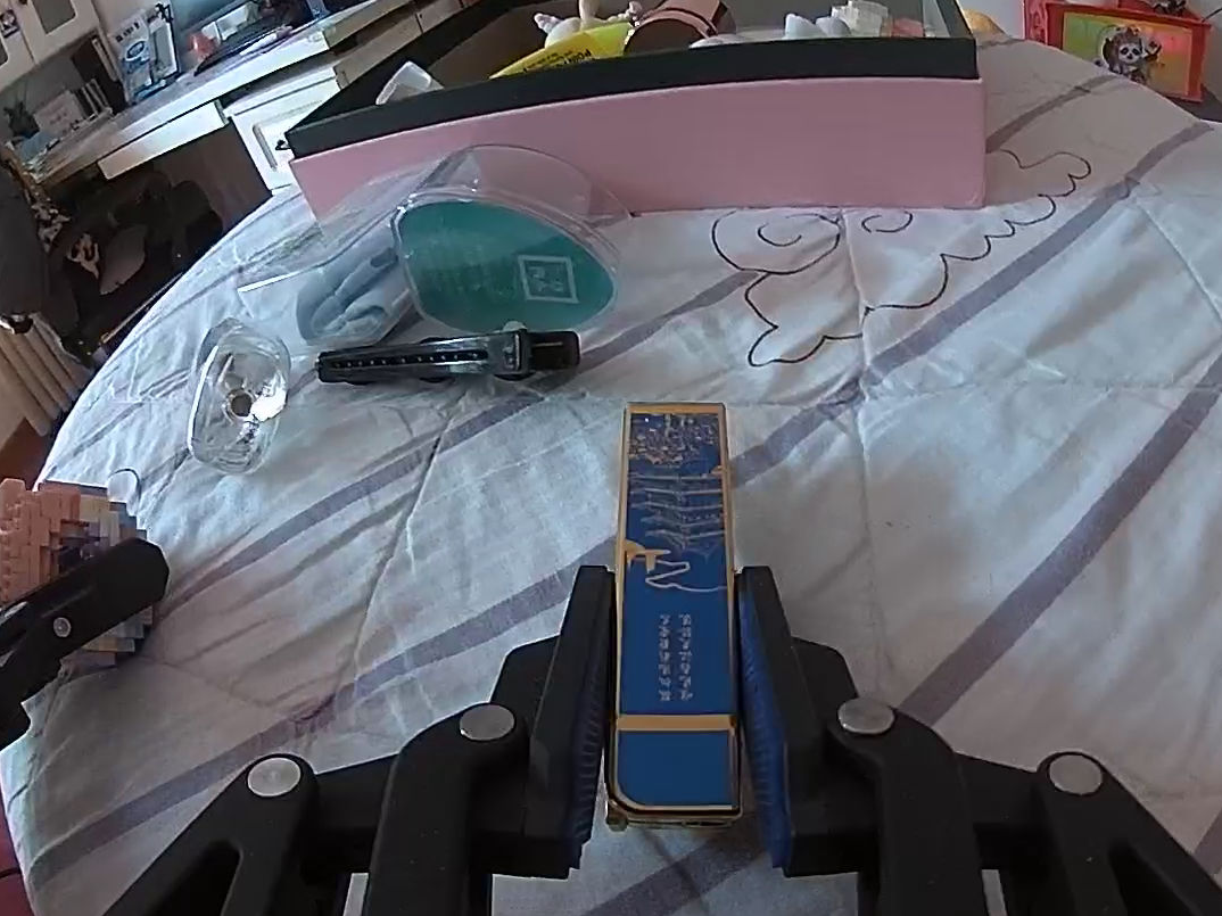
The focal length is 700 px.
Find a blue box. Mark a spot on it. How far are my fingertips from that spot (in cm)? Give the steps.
Where the fingertips would meet: pixel (674, 609), depth ≈ 12.9 cm
Blue box: pixel (671, 773), depth ≈ 8.5 cm
Forward = object depth − fingertip depth = 8.5 − 12.9 = -4.4 cm
Right of the fingertips ≈ -0.1 cm
Down from the fingertips ≈ 1.1 cm
Total distance = √(forward² + right² + down²) = √((-4.4)² + (-0.1)² + 1.1²) = 4.5 cm
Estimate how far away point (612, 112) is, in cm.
22.2
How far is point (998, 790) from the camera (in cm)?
6.6
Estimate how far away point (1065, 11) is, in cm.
88.9
